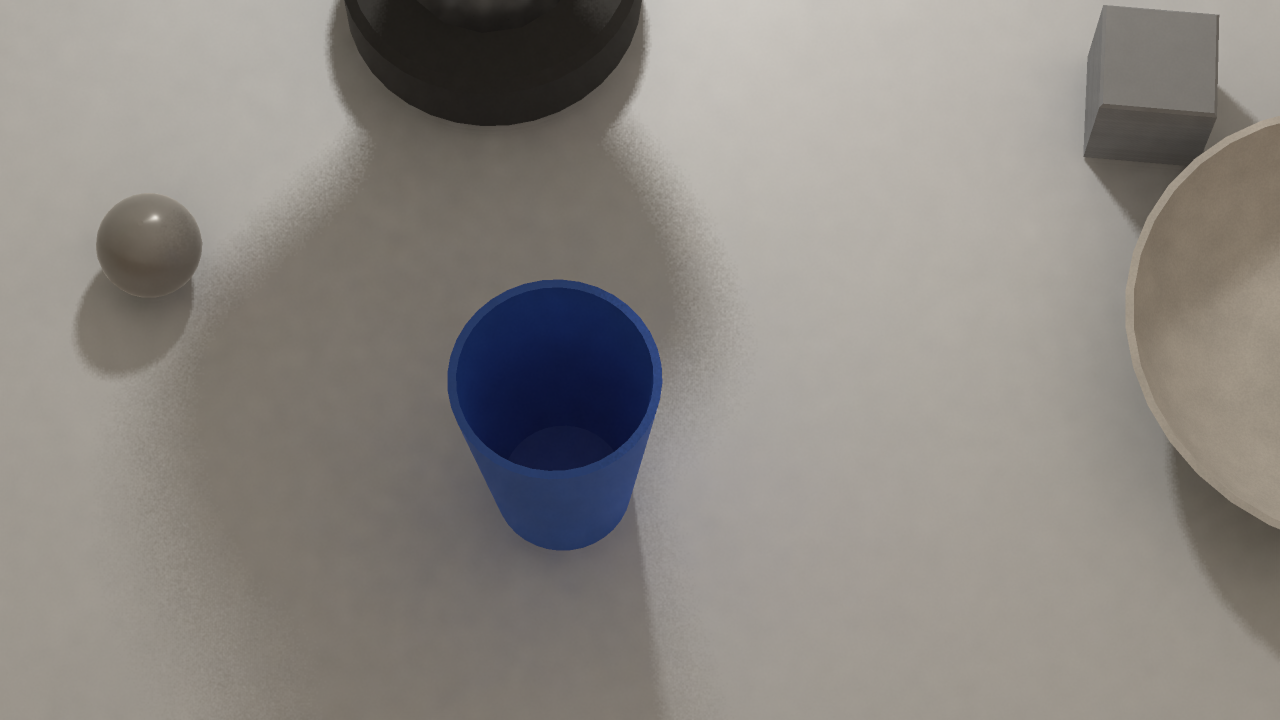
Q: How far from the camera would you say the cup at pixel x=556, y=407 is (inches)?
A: The depth is 41.4in.
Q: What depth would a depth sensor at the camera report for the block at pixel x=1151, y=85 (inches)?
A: It's about 42.3in away.
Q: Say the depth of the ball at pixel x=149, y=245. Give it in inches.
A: Roughly 41.6in from the viewpoint.
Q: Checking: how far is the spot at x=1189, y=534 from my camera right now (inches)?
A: That's 41.5in.
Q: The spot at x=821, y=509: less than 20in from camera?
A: no
